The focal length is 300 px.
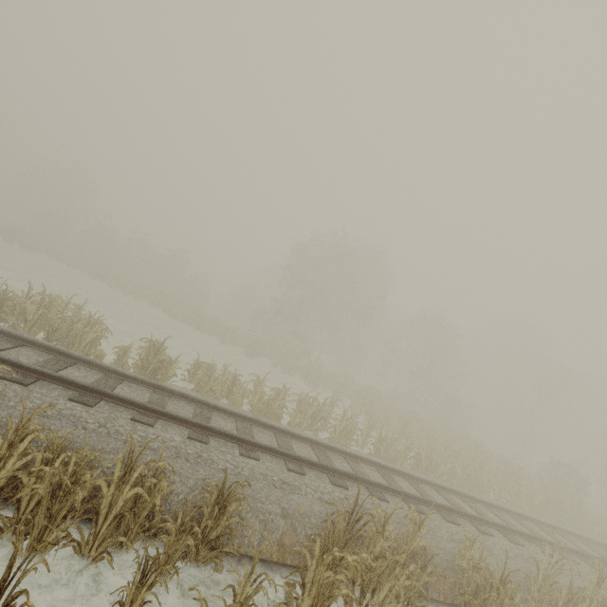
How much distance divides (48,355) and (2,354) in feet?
3.32

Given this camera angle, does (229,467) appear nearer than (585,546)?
Yes

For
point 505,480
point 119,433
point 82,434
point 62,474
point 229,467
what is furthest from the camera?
point 505,480

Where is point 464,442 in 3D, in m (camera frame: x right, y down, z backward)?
(10.88, 9.40, -20.53)

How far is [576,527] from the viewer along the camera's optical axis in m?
15.1

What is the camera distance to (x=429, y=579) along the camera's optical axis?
5.57m

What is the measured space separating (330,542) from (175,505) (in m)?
2.62

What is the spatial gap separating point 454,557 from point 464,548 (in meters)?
0.36

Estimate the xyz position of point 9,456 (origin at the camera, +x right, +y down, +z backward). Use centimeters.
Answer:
(-382, 199, -394)

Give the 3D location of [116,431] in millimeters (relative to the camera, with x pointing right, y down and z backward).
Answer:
(-3616, 2463, -5859)

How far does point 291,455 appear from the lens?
762 cm

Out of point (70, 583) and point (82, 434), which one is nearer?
point (70, 583)

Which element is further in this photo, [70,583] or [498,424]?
[498,424]

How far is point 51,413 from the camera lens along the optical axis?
555 centimetres

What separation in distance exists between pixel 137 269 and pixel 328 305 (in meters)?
29.5

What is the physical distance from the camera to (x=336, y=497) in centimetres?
706

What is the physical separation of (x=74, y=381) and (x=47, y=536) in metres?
3.32

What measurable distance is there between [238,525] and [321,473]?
3033mm

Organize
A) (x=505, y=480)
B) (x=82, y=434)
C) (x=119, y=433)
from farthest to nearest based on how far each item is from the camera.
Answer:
(x=505, y=480) > (x=119, y=433) > (x=82, y=434)

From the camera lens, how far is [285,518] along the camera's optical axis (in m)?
5.75
